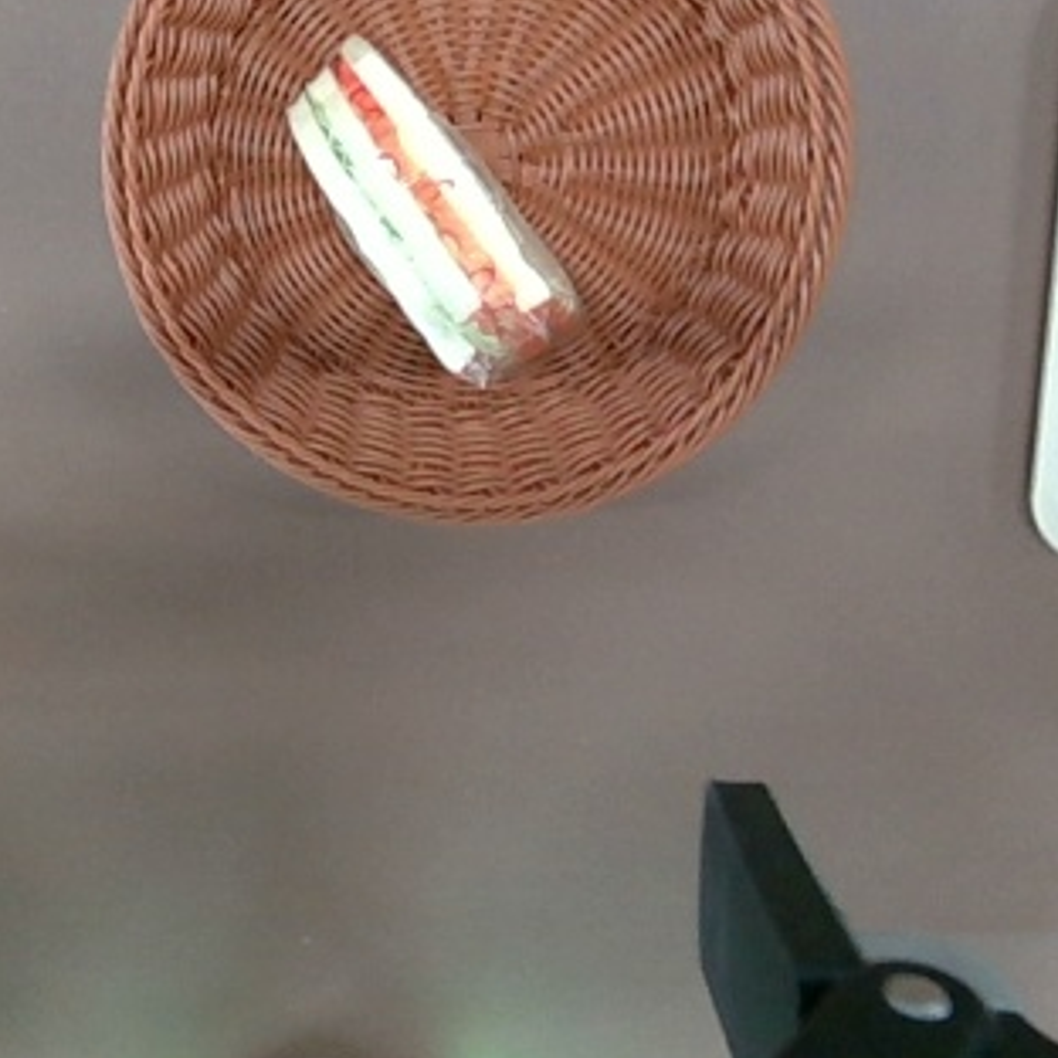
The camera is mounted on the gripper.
Edge to edge, how wide is the sandwich? Use centimetres.
5.4 cm
From this vantage point, how far off is the reddish-brown wicker basket? Use centimetres.
54.6 cm
